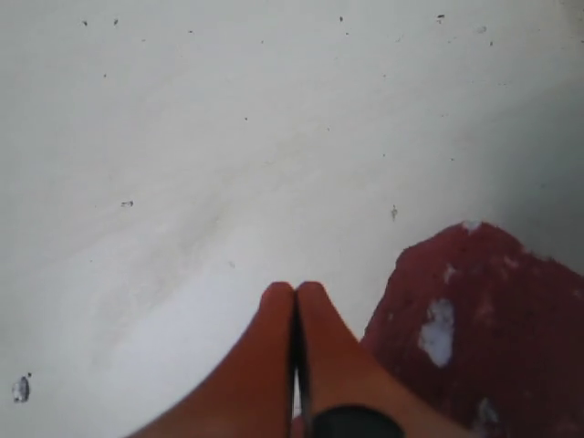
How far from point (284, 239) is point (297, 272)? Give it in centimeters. Estimated: 1.9 centimeters.
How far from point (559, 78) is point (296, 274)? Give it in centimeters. Estimated: 16.6 centimeters.
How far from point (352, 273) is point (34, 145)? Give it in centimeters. Estimated: 19.4 centimeters.
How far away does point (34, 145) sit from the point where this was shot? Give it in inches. Close to 10.2 inches.
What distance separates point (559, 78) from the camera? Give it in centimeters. Depth: 22.5 centimeters.
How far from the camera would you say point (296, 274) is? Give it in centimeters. The depth is 24.3 centimeters.
